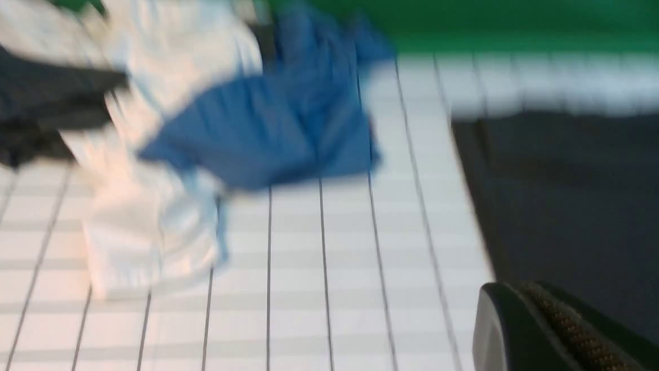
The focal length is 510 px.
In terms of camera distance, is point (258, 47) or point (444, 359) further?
point (258, 47)

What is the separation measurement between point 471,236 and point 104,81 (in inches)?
14.87

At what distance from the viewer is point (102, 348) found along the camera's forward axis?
0.39m

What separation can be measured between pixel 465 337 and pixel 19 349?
0.34m

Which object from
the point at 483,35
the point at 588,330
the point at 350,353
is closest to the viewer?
the point at 588,330

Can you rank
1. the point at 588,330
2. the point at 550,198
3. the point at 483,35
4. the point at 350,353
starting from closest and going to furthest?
the point at 588,330 < the point at 350,353 < the point at 550,198 < the point at 483,35

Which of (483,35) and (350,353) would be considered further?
(483,35)

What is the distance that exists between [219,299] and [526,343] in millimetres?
357

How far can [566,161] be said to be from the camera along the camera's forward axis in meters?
0.54

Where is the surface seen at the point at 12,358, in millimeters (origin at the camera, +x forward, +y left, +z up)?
(382, 239, -131)

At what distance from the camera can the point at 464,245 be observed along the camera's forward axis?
1.521ft

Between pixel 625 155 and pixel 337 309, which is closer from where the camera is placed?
pixel 337 309

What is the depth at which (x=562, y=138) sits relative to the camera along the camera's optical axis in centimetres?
56.2

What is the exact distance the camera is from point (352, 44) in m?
0.59

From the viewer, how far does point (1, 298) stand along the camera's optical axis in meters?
0.41

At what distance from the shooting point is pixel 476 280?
1.442 feet

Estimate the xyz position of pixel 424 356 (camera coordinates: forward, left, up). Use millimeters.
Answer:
(396, -74, -133)

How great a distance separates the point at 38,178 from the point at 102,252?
14.1 centimetres

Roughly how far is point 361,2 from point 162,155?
0.938ft

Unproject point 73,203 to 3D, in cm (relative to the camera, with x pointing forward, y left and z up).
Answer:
(47.4, 23.8, -1.7)

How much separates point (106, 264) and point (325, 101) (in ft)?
0.86

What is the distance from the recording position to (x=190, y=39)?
1.789ft

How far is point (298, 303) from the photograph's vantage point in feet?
1.37
